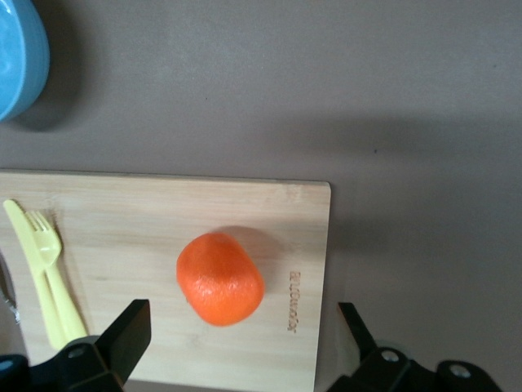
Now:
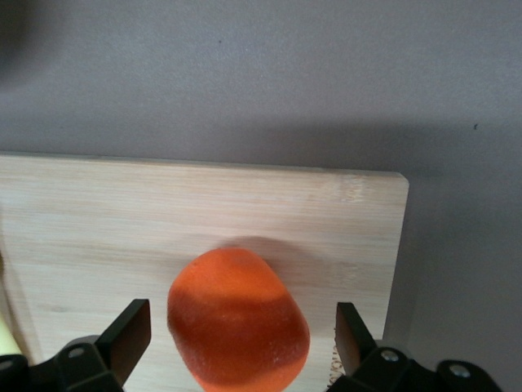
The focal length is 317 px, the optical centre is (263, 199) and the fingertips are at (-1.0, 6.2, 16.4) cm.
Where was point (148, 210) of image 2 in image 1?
[162, 209]
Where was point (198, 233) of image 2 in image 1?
[195, 224]
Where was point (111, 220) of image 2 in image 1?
[137, 217]
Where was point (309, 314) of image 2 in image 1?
[271, 278]
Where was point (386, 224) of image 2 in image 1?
[318, 216]
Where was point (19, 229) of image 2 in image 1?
[75, 224]
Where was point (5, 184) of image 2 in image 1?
[66, 193]
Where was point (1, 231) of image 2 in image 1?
[63, 225]
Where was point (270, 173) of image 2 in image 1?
[241, 184]
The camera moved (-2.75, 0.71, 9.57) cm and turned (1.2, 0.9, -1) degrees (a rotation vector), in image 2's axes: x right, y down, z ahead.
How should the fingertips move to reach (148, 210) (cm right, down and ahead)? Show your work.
Same point in image 1: (162, 209)
Lens distortion: small
Corrected for the turn = (162, 209) rotated by (-1.2, -0.9, 1) degrees = (156, 214)
Disparity in x = 156 - 148 = 8 px, too small to triangulate
Estimated depth ≈ 19.4 cm
Right of the camera = (x - centre x) · depth / focal length = (148 - 263) · 19.4 / 317 = -7.0 cm
Down from the camera = (y - centre y) · depth / focal length = (210 - 199) · 19.4 / 317 = 0.7 cm
From the fingertips = (right, down, depth) - fingertips = (-7.0, 0.7, 19.4) - (-1.0, 6.2, 16.4) = (-6.0, -5.5, 3.0) cm
Between the fingers? no
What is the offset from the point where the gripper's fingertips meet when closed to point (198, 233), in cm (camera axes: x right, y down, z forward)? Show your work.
Same point in image 1: (195, 224)
Lens distortion: small
Corrected for the turn = (195, 224) rotated by (-1.2, -0.9, 1) degrees = (189, 230)
Disparity in x = 189 - 198 = -9 px, too small to triangulate
Estimated depth ≈ 19.6 cm
Right of the camera = (x - centre x) · depth / focal length = (198 - 263) · 19.6 / 317 = -4.0 cm
Down from the camera = (y - centre y) · depth / focal length = (233 - 199) · 19.6 / 317 = 2.1 cm
From the fingertips = (right, down, depth) - fingertips = (-4.0, 2.1, 19.6) - (-1.0, 6.2, 16.4) = (-3.0, -4.1, 3.2) cm
Between the fingers? no
